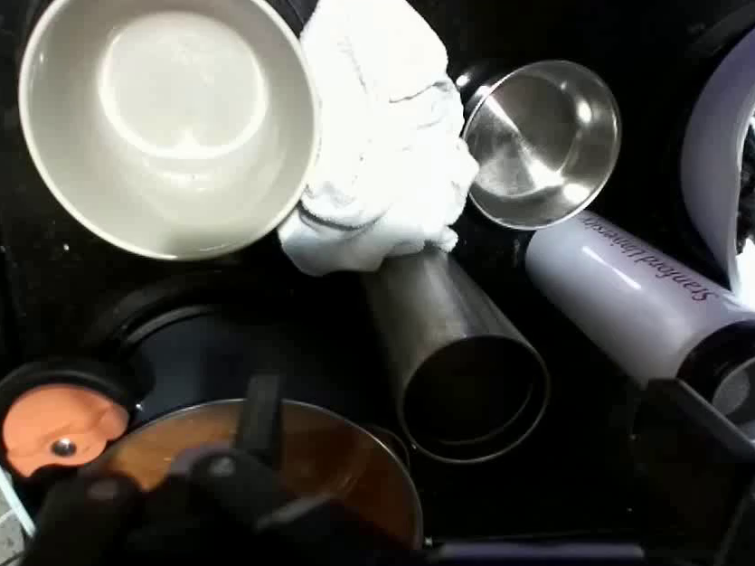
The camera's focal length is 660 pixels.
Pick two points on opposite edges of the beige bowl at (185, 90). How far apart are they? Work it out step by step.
Physical span ~ 15.7 cm
Opposite edges: (23, 130), (321, 130)
Span in the image = 321 - 23 = 298 px
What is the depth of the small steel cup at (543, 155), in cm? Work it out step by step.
Physical span ~ 11.2 cm
Opposite edges: (534, 62), (551, 225)
Span in the image = sqrt((551 - 534)**2 + (225 - 62)**2) = 164 px
Distance = focal length * physical span / span in the image = 660 * 11.2 / 164 = 45.1 cm
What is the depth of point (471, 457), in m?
0.361
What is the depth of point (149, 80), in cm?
40.6
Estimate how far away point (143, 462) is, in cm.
36.4
